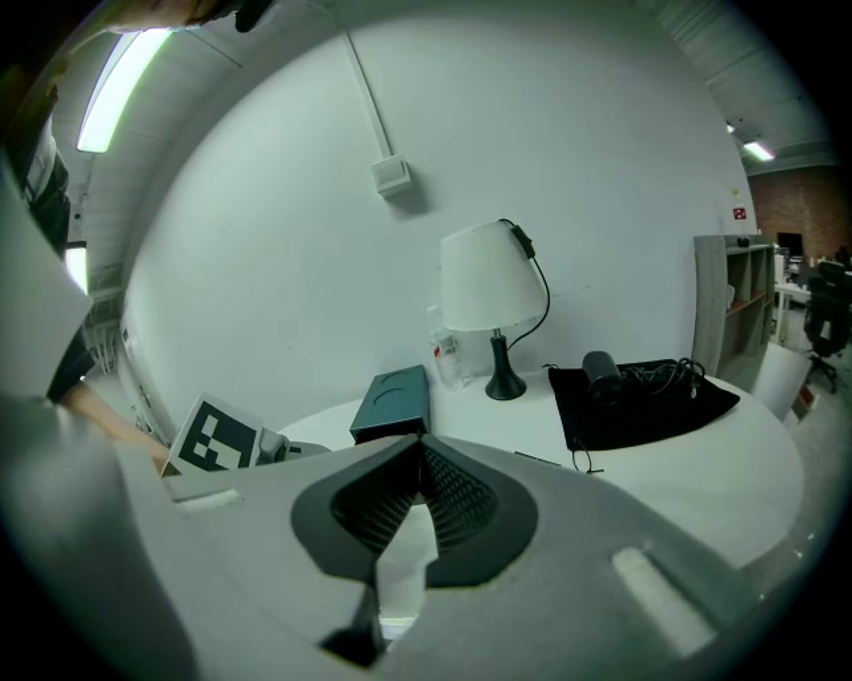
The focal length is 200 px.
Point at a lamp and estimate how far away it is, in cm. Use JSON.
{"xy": [489, 282], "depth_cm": 30.8}
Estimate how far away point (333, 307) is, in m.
0.56
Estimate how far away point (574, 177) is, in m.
0.37
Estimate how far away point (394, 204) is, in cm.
46.4
